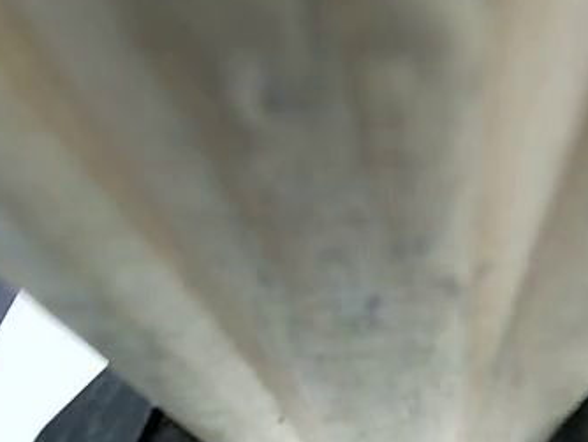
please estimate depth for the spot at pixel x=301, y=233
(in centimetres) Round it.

4 cm

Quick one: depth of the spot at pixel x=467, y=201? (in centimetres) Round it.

4 cm

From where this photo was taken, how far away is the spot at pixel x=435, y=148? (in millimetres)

37 mm

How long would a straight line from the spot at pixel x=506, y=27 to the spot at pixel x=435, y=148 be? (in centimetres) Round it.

1 cm

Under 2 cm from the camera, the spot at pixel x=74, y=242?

no

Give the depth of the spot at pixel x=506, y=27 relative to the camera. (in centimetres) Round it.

3 cm

